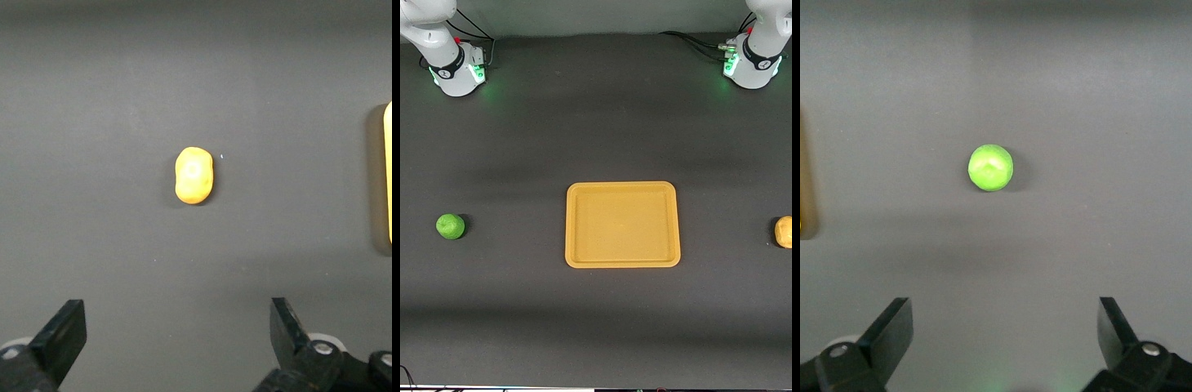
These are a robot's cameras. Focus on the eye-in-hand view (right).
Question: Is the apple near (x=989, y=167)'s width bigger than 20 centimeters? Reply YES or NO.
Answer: NO

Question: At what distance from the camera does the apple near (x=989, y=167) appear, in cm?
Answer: 48.9 centimeters

